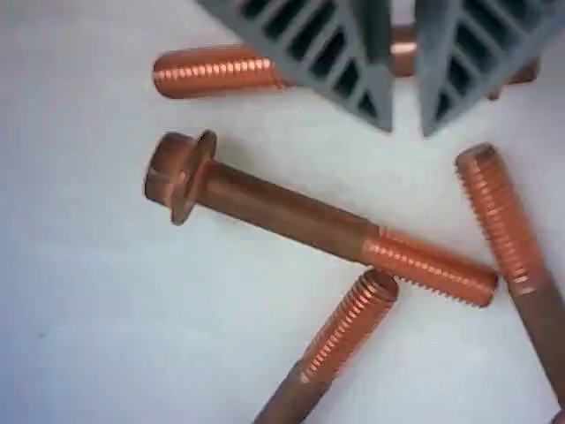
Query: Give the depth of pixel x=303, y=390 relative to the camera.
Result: approximately 16.0 centimetres
